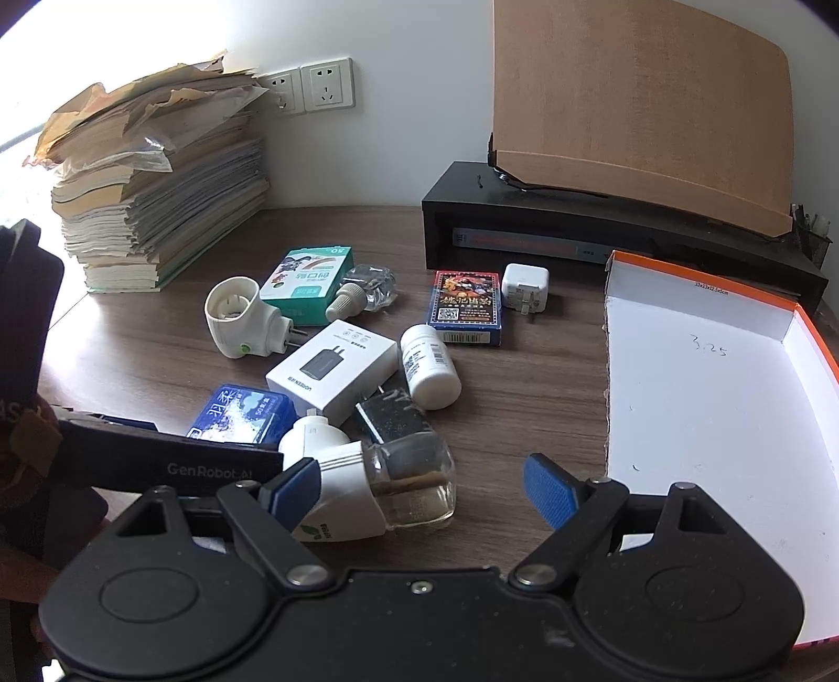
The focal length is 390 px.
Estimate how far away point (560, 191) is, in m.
0.381
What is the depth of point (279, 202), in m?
0.623
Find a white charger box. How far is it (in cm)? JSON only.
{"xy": [339, 368], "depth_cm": 25.2}
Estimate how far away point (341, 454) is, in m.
0.169
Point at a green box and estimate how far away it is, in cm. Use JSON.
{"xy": [304, 283], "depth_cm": 33.6}
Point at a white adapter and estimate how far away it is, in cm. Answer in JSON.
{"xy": [525, 283], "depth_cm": 32.6}
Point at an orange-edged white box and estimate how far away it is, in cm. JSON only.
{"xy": [723, 377], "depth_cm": 25.9}
